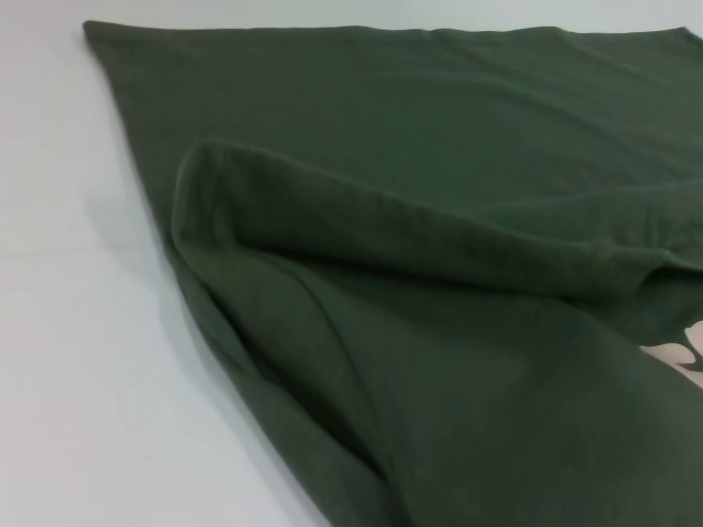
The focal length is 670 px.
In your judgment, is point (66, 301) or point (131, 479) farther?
point (66, 301)

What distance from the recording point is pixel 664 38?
1.914 ft

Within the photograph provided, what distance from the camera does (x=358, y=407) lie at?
0.229 metres

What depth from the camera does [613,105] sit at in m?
0.464

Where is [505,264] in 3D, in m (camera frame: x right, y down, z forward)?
(0.065, 0.000, 0.288)

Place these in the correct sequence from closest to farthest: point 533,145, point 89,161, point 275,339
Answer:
point 275,339 → point 89,161 → point 533,145

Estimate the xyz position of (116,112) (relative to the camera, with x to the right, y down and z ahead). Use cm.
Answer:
(-12.2, -7.9, 35.2)

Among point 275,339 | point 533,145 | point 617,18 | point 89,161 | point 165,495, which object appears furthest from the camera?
point 617,18

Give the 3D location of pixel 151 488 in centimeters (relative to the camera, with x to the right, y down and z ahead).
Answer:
(-5.9, 6.7, 20.0)

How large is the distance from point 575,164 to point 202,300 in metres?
0.242

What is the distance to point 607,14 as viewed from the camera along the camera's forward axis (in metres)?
0.619

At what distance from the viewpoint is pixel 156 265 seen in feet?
0.891

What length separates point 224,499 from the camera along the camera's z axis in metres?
0.202

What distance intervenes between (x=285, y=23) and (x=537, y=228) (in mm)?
253

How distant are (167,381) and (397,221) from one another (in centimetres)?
10.9

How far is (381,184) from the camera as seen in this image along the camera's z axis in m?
0.343

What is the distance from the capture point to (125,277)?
10.38 inches

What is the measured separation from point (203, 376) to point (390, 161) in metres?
0.174

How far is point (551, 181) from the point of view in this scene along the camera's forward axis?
0.376 meters

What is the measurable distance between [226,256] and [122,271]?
0.041m

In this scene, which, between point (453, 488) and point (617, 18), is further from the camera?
point (617, 18)

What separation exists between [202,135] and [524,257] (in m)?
0.173

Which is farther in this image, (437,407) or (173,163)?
(173,163)
